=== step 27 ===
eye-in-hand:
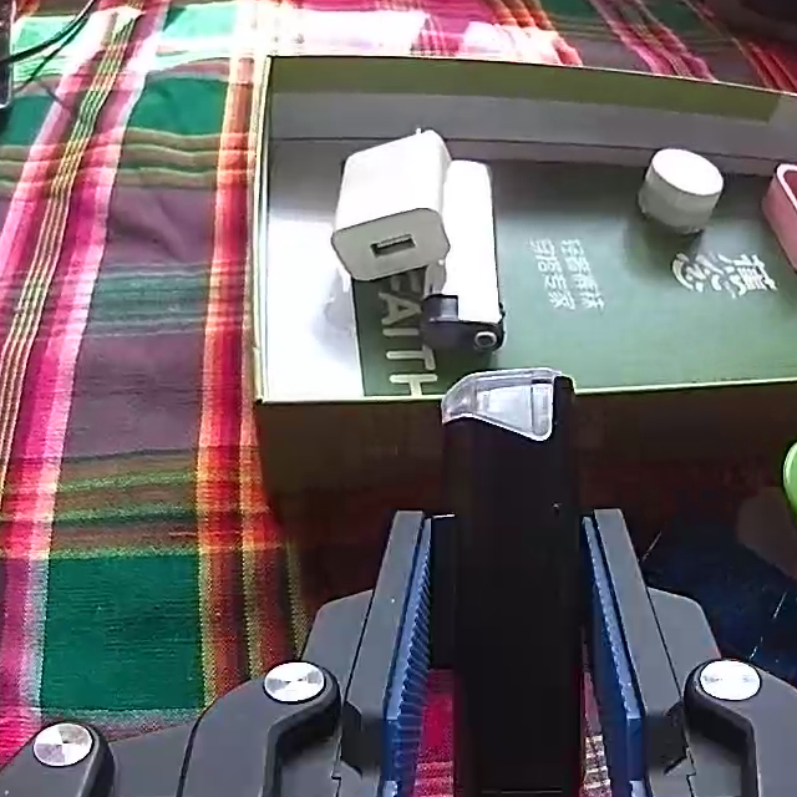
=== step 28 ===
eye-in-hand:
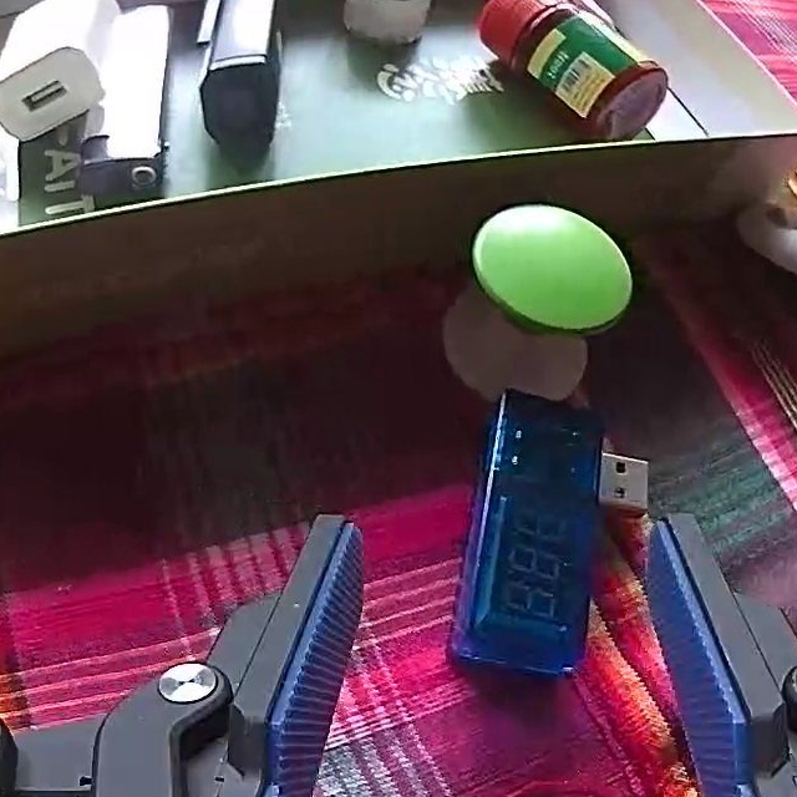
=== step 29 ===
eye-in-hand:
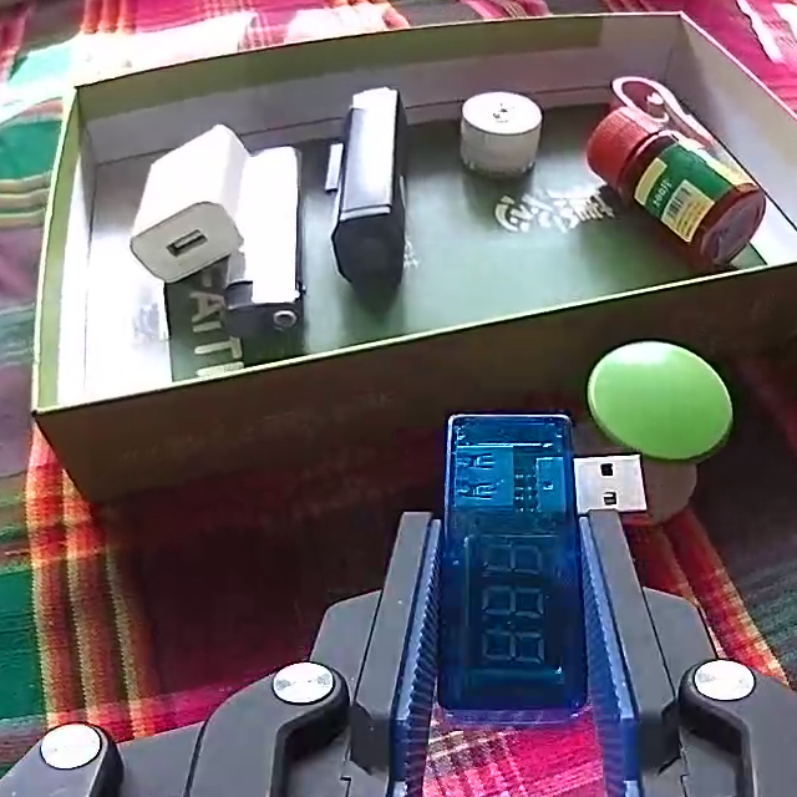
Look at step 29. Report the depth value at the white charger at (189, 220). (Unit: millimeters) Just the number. 201
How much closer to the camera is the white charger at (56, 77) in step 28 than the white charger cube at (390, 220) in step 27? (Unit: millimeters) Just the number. 46
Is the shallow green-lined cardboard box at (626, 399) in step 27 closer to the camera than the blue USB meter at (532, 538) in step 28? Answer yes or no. no
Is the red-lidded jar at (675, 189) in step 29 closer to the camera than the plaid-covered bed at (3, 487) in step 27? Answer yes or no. no
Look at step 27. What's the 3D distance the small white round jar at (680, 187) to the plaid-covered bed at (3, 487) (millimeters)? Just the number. 228
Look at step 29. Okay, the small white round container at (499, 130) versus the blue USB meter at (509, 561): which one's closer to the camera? blue USB meter
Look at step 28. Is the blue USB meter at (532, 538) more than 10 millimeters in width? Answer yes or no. yes
